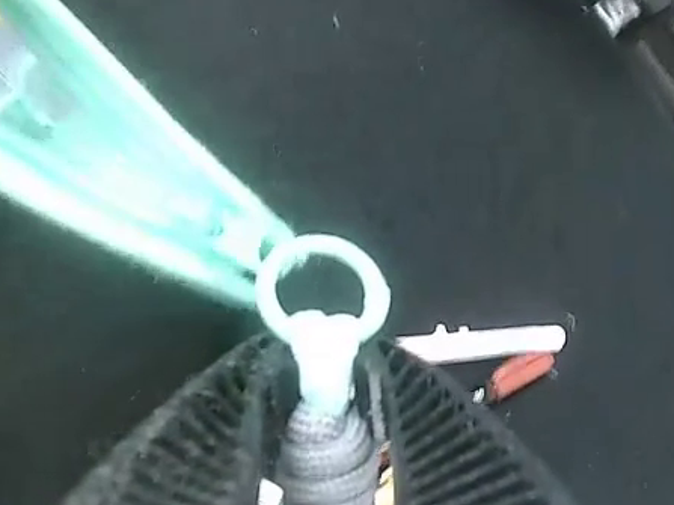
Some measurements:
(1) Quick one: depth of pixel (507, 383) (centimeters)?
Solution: The camera is 37.6 cm from pixel (507, 383).
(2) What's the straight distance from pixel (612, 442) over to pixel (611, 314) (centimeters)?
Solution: Looks like 7.6 cm.
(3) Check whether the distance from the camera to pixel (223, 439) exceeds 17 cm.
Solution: No
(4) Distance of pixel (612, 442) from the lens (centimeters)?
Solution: The camera is 38.7 cm from pixel (612, 442).
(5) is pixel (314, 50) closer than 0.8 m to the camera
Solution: Yes
